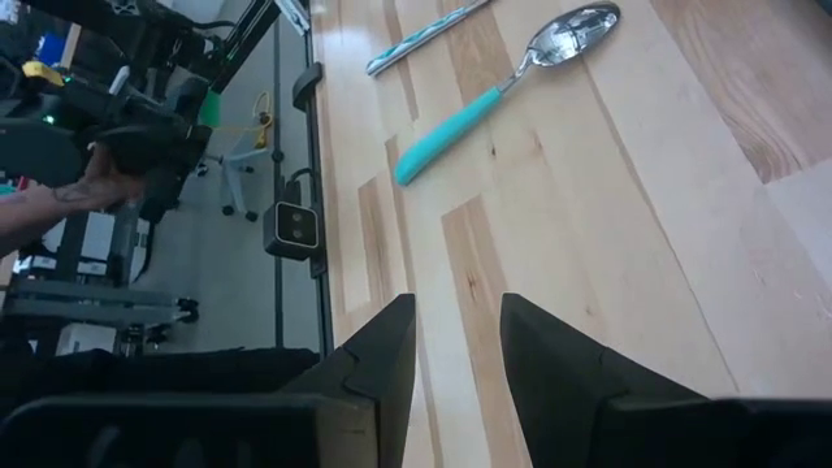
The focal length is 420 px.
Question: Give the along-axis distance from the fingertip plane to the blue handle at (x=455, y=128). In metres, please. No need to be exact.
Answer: 0.22 m

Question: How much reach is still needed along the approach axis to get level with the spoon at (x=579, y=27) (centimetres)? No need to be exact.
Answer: 19 cm

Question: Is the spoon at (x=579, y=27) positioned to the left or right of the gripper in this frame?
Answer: Right

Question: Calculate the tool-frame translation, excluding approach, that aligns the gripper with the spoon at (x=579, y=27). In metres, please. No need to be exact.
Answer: Right: 0.09 m; up: 0.09 m

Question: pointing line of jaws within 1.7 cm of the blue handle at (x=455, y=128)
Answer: No

